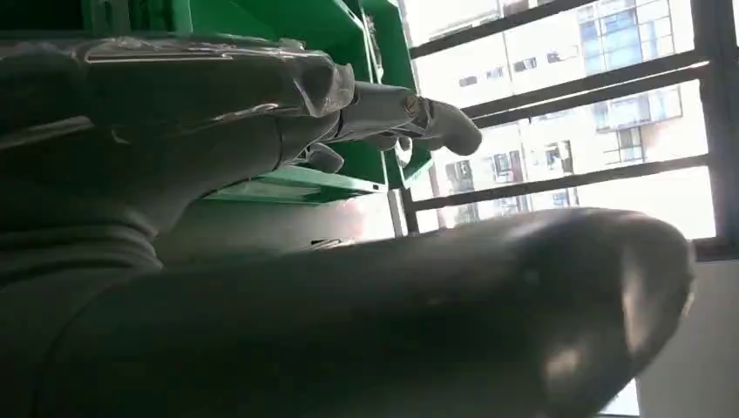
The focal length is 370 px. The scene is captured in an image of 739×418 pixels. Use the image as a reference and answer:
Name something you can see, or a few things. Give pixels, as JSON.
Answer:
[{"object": "barred window", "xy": [575, 131]}]

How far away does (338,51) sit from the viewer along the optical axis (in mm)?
613
